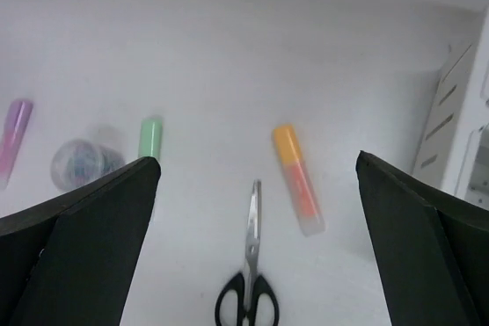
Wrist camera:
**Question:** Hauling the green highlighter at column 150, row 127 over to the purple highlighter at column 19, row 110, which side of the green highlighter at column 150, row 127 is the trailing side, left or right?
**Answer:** right

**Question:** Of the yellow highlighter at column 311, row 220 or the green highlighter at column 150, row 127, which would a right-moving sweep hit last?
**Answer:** the yellow highlighter

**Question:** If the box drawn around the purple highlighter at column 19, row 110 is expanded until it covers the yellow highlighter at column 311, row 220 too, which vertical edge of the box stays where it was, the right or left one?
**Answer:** left

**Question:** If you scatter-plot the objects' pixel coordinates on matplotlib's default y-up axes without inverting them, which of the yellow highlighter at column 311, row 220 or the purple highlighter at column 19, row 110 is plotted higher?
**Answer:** the yellow highlighter

